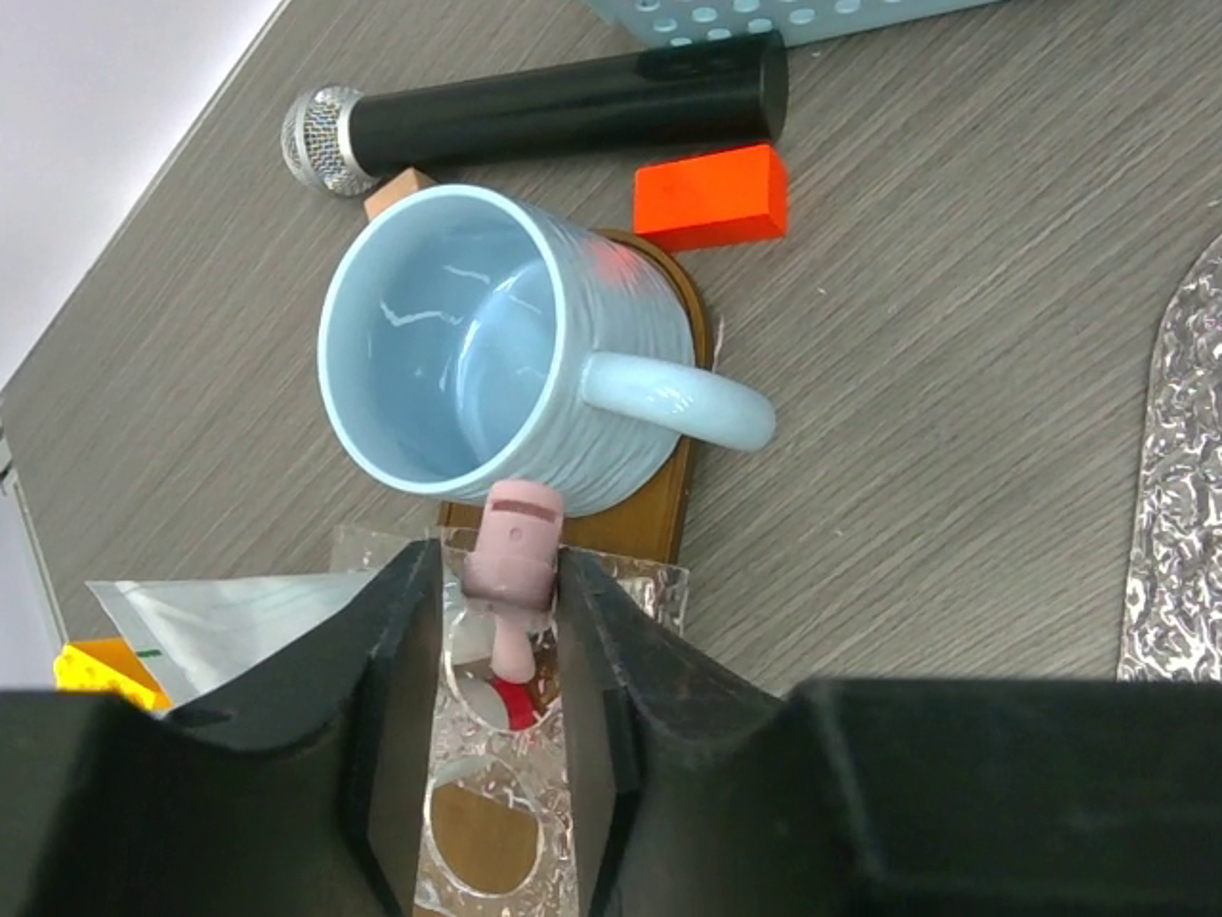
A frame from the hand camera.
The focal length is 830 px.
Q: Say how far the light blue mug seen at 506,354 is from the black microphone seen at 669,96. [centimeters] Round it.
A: About 11 cm.
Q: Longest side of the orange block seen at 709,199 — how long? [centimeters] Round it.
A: About 5 cm.
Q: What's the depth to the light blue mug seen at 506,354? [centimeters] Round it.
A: About 32 cm.
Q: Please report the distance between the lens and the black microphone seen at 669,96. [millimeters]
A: About 297 mm.
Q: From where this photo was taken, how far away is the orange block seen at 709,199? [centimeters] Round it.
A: About 29 cm.
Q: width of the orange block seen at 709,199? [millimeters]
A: About 32 mm.
